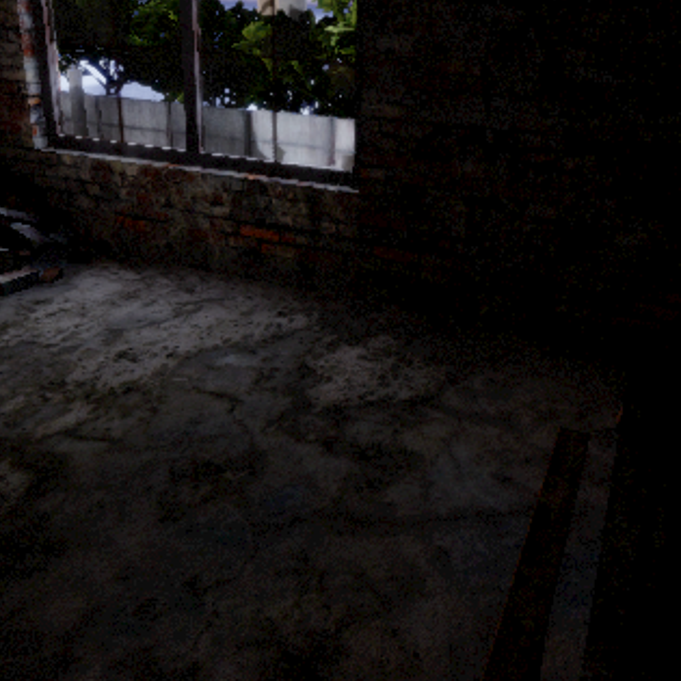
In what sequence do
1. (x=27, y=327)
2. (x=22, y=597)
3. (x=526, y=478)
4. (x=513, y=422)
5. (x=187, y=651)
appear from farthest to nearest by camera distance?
(x=27, y=327)
(x=513, y=422)
(x=526, y=478)
(x=22, y=597)
(x=187, y=651)

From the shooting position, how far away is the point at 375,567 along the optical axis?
2.37 m

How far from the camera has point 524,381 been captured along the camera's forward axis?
3.49 metres

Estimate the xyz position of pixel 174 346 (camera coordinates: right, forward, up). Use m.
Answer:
(-0.87, 3.84, -0.01)

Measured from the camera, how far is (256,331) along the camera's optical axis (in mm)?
4014

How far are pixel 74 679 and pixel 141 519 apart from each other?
0.62 meters

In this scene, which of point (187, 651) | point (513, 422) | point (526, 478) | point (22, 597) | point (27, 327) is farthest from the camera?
point (27, 327)

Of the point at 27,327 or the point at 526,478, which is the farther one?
the point at 27,327

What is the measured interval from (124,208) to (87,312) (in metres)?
1.09

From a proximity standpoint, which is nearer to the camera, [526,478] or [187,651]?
[187,651]

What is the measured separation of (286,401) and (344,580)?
3.75 ft

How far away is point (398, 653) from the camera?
81.5 inches

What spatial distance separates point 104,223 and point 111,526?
10.2ft

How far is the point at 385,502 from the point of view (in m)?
2.66

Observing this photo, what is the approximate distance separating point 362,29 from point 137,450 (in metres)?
2.60

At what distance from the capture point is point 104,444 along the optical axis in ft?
9.90

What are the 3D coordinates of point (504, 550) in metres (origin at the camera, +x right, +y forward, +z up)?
(0.57, 2.42, -0.70)

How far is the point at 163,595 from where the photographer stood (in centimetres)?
229

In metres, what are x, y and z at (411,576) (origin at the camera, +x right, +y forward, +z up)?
(0.24, 2.33, -0.74)

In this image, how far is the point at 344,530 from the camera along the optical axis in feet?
8.29

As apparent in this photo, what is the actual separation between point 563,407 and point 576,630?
4.30 ft

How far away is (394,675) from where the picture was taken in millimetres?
2009

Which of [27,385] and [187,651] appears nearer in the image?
[187,651]
